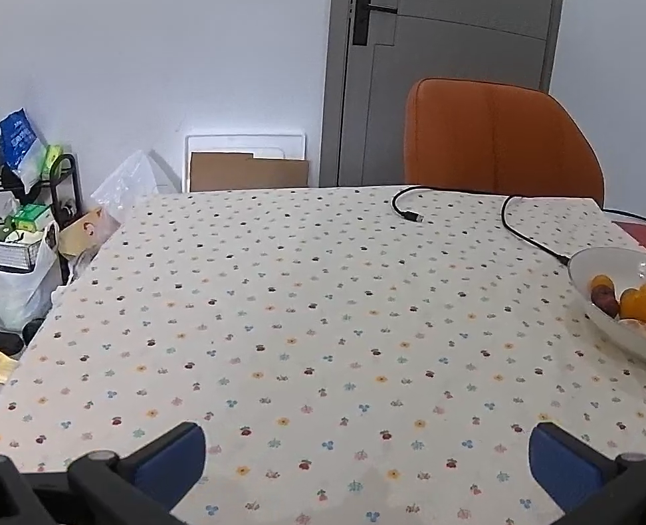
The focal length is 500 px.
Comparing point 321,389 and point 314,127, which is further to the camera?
point 314,127

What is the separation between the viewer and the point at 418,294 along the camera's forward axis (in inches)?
18.15

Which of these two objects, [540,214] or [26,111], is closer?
[540,214]

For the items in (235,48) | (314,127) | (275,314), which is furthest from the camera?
(314,127)

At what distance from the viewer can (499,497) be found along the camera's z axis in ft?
0.825

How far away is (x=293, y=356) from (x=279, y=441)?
0.087 m

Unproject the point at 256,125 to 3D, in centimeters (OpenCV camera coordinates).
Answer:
(-25.9, -52.9, 184.8)

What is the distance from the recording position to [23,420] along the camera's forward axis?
29.1 cm

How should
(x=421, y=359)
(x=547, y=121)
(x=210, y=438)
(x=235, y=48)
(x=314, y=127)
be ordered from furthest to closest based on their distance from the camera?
1. (x=314, y=127)
2. (x=235, y=48)
3. (x=547, y=121)
4. (x=421, y=359)
5. (x=210, y=438)

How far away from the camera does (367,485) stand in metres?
0.265

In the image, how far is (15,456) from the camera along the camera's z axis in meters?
0.261

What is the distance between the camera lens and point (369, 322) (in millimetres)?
415

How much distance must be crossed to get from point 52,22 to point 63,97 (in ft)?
1.048

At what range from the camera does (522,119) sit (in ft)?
2.899

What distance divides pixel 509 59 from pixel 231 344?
1806 millimetres

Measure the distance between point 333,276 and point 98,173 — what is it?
1.718 meters

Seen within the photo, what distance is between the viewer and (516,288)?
18.63 inches

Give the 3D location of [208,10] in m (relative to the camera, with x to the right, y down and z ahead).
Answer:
(-0.436, -0.933, 1.627)

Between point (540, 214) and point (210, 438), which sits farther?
point (540, 214)

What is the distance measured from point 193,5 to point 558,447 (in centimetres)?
188.8

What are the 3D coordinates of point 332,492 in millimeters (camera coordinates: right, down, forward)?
(4, 130, 262)

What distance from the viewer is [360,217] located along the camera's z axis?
620 millimetres

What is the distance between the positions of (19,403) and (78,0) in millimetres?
1820
